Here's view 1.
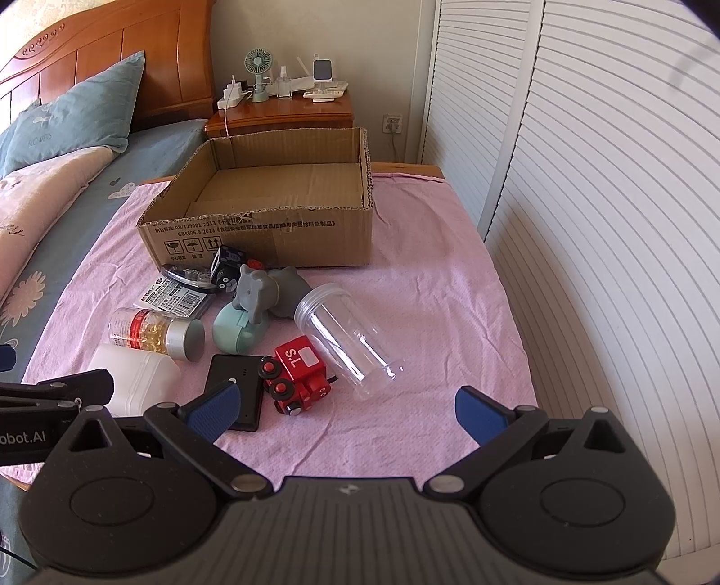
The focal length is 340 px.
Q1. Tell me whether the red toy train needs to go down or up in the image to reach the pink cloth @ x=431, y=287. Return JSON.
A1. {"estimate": "up"}

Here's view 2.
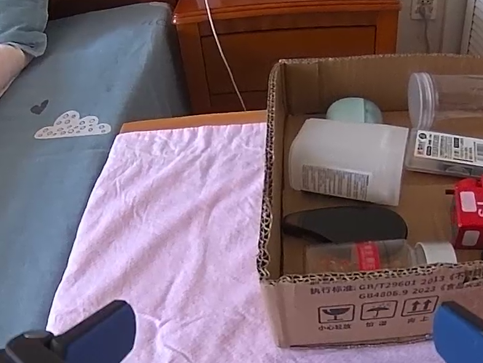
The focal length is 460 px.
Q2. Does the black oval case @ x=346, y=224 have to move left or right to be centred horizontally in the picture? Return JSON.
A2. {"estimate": "left"}

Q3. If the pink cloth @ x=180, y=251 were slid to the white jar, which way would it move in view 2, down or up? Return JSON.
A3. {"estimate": "up"}

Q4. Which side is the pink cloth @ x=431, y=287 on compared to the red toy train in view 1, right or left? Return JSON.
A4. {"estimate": "right"}

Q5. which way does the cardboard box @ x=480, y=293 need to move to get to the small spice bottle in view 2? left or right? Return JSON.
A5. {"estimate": "left"}

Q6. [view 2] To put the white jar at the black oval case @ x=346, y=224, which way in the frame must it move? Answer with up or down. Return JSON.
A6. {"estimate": "down"}

